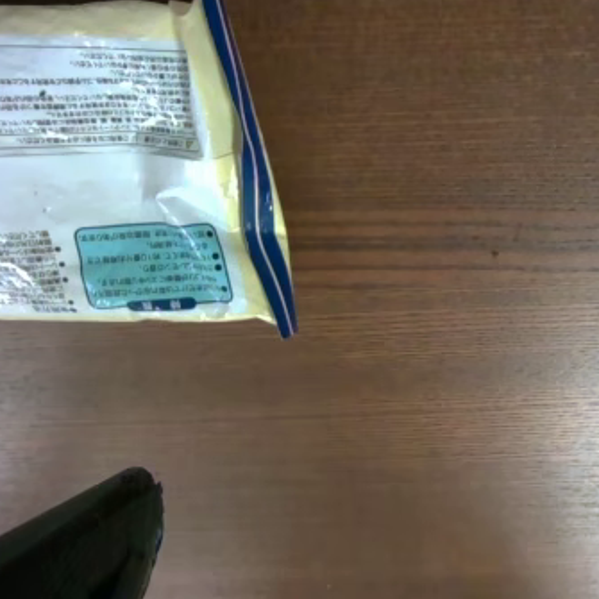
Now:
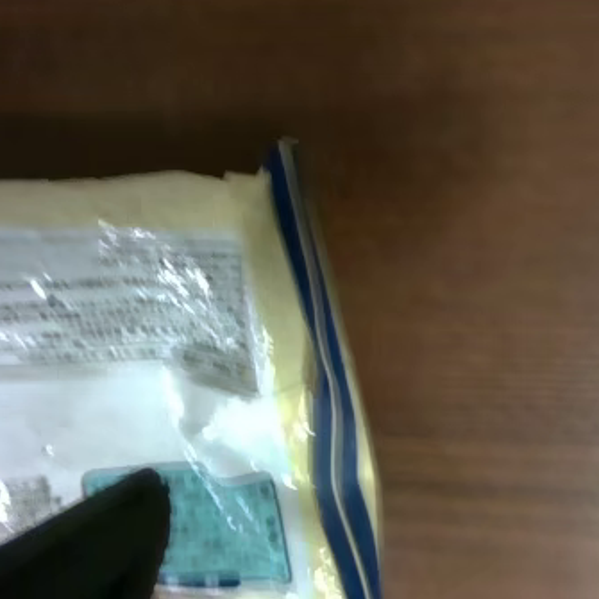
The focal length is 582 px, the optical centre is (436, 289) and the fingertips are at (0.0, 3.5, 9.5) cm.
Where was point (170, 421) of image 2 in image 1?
[137, 186]
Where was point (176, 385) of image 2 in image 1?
[139, 160]
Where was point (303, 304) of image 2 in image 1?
[230, 94]
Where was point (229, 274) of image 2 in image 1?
[176, 74]
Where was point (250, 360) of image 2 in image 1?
[195, 134]
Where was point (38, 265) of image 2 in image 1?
[31, 66]
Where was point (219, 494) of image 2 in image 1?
[175, 240]
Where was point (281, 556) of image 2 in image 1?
[224, 283]
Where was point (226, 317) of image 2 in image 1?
[174, 106]
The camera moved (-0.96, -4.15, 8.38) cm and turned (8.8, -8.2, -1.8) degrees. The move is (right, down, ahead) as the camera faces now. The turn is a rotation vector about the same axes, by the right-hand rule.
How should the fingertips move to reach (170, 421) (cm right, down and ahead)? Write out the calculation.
Same point in image 1: (137, 186)
Lens distortion: small
Without the rotation = (137, 186) rotated by (-8.8, 8.2, 1.8) degrees = (241, 273)
Disparity in y = 273 - 421 = -148 px
Pixels from centre = 273 - 289 = -16 px
Depth = (focal length · move down - pixels from centre · move ahead) / disparity = (582 · (-4.15) - (-16) · 8.38) / (-148) = (-2415.3 - (-134.08)) / (-148) = -2281.22 / (-148) = 15.4 cm
Right of the camera = (x - centre x) · depth / focal length = (170 - 436) · 15.4 / 582 = -7.0 cm
Down from the camera = (y - centre y) · depth / focal length = (421 - 289) · 15.4 / 582 = 3.5 cm
Offset = (right, down, depth) - fingertips = (-7.0, 3.5, 15.4) - (0.0, 3.5, 9.5) = (-7.0, 0.0, 5.9) cm
Between the fingers? no
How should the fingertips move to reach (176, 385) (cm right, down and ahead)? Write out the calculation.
Same point in image 1: (139, 160)
Lens distortion: small
Without the rotation = (139, 160) rotated by (-8.8, 8.2, 1.8) degrees = (245, 249)
Disparity in y = 249 - 385 = -136 px
Pixels from centre = 249 - 289 = -40 px
Depth = (focal length · move down - pixels from centre · move ahead) / disparity = (582 · (-4.15) - (-40) · 8.38) / (-136) = (-2415.3 - (-335.2)) / (-136) = -2080.1 / (-136) = 15.3 cm
Right of the camera = (x - centre x) · depth / focal length = (176 - 436) · 15.3 / 582 = -6.8 cm
Down from the camera = (y - centre y) · depth / focal length = (385 - 289) · 15.3 / 582 = 2.5 cm
Offset = (right, down, depth) - fingertips = (-6.8, 2.5, 15.3) - (0.0, 3.5, 9.5) = (-6.8, -1.0, 5.8) cm
Between the fingers? no
